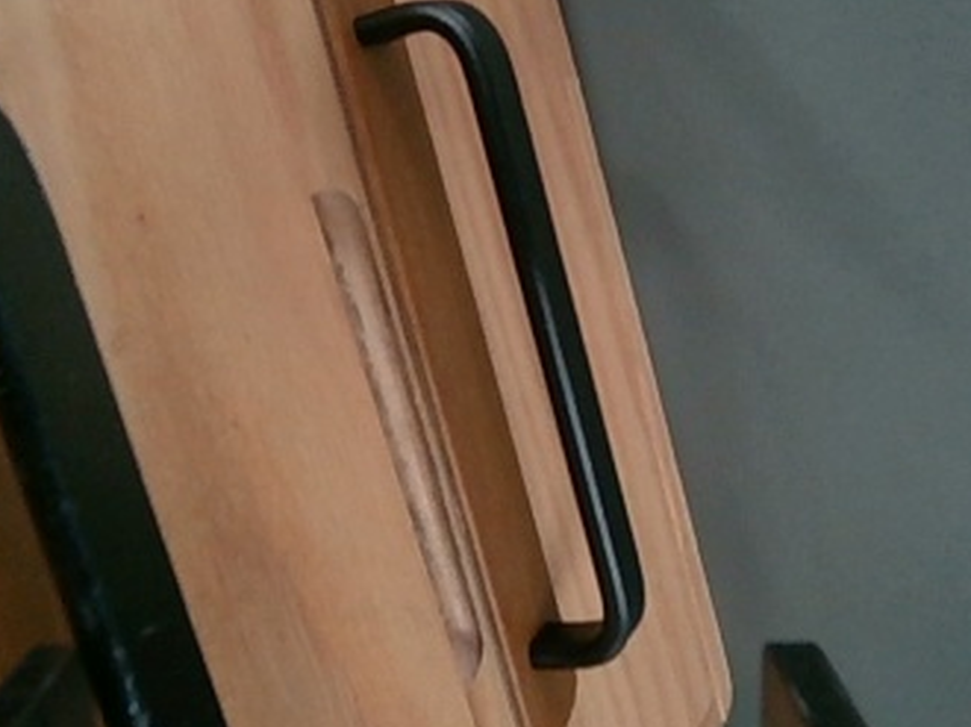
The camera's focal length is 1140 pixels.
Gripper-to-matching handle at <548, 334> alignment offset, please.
right by 2.4cm, up by 2.4cm
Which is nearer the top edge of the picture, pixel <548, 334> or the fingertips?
pixel <548, 334>
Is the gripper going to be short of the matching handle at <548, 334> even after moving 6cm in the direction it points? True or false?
true
